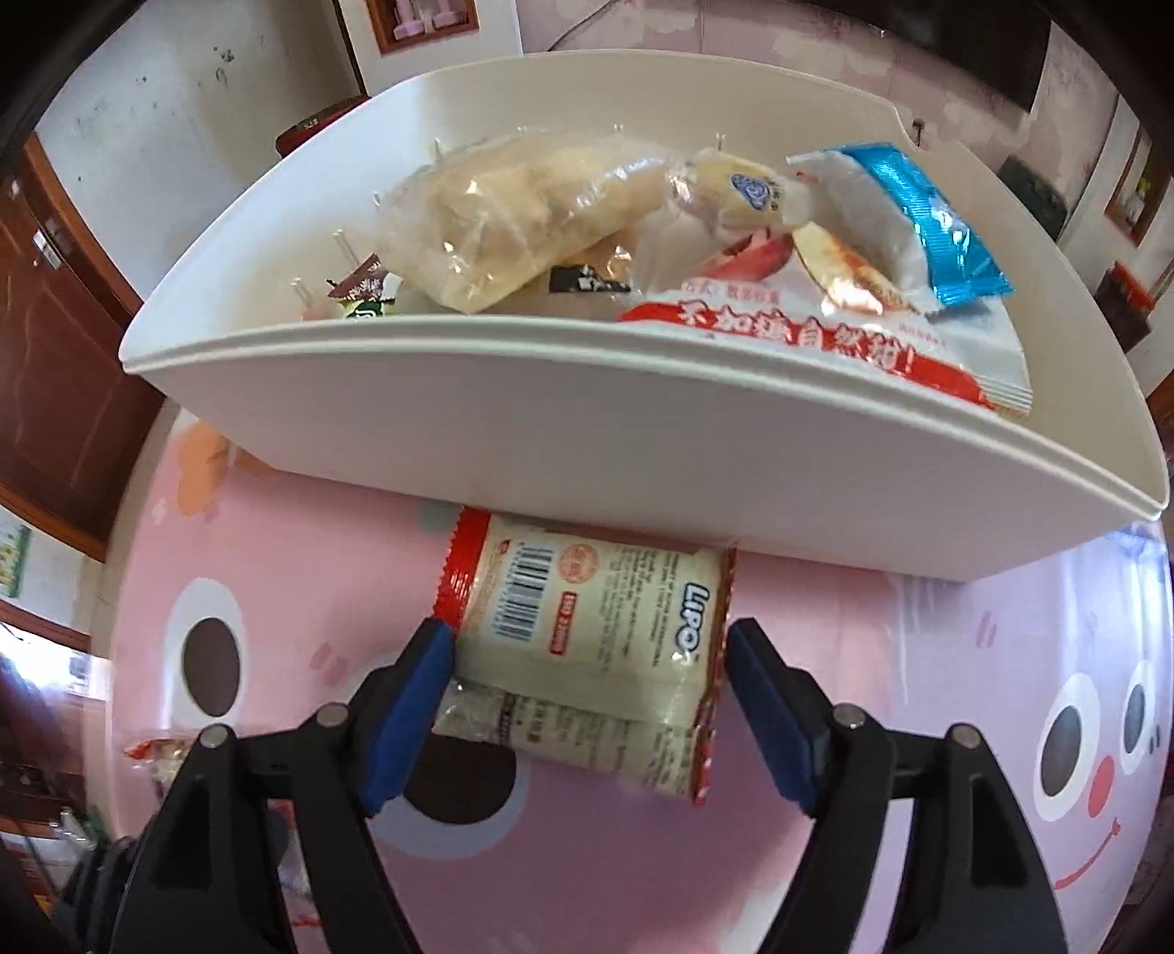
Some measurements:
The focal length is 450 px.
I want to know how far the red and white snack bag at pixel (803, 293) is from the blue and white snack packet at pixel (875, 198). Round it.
6 centimeters
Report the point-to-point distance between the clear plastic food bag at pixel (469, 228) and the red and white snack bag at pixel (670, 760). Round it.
15 centimeters
